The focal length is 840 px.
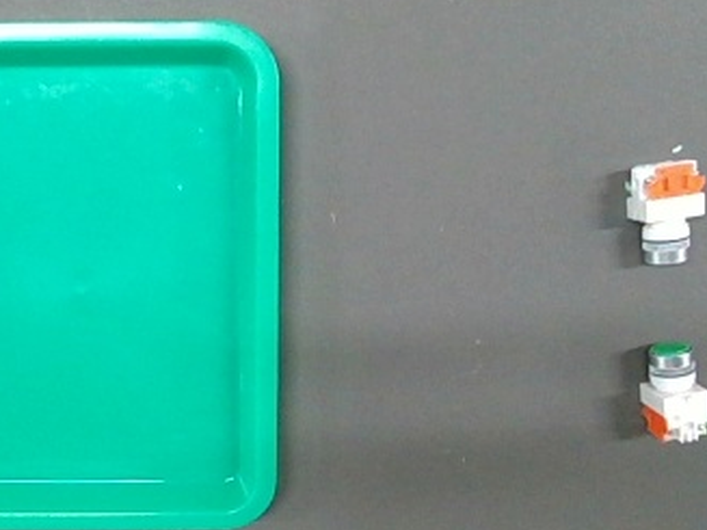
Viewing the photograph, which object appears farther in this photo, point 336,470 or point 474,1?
point 336,470

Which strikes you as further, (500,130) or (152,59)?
(500,130)

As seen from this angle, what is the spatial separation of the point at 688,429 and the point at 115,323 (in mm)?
390

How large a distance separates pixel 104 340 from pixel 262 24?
229mm

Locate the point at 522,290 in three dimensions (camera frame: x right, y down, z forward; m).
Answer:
(0.112, 0.019, 0.590)

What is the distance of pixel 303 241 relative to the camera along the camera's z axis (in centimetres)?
56.2

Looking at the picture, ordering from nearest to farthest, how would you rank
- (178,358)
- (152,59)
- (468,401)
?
(152,59) < (178,358) < (468,401)

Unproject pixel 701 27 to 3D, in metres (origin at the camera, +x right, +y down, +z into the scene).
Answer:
(0.215, -0.147, 0.578)

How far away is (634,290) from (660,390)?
2.71 inches

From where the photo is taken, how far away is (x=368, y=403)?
58.8 cm

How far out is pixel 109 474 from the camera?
22.32 inches

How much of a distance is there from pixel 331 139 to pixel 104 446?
261mm

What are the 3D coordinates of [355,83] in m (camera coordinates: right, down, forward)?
(-0.001, -0.114, 0.551)

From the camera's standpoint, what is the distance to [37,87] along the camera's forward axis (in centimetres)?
52.1

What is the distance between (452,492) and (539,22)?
32.0cm

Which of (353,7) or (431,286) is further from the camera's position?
(431,286)

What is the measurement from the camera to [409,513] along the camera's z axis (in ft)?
1.989

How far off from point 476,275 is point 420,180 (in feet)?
0.247

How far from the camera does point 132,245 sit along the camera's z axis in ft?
1.787

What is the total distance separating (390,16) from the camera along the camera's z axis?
548 millimetres

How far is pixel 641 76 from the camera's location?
0.577 m

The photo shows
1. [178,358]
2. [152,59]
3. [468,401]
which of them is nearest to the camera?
[152,59]

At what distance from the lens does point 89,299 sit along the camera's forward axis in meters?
0.546
